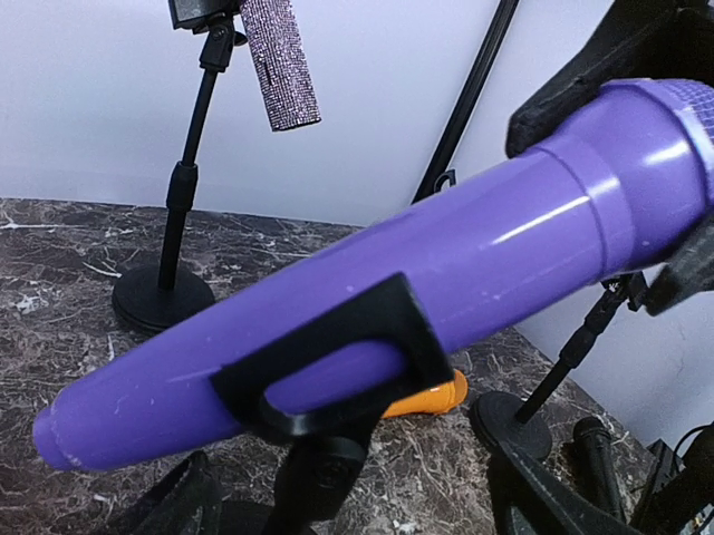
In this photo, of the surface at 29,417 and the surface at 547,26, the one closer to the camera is the surface at 29,417.
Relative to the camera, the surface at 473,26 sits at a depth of 703 mm.
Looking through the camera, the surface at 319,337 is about 68 mm away.
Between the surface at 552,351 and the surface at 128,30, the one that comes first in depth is the surface at 128,30.
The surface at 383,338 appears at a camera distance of 67 mm.
